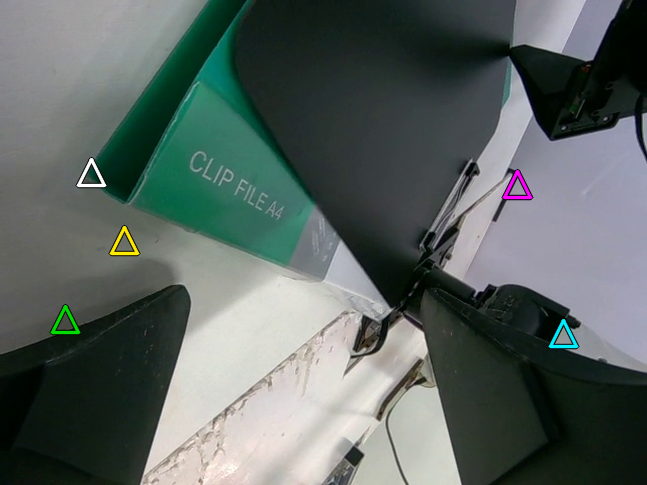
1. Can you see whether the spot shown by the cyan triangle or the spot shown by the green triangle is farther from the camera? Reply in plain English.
Seen from the camera, of the spot shown by the cyan triangle and the spot shown by the green triangle the further one is the spot shown by the cyan triangle.
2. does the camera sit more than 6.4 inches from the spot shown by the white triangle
No
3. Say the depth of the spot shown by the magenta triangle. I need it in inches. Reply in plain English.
The camera sees the spot shown by the magenta triangle at a depth of 24.0 inches.
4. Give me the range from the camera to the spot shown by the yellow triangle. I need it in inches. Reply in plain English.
Along the camera's viewing axis, the spot shown by the yellow triangle is 5.0 inches out.
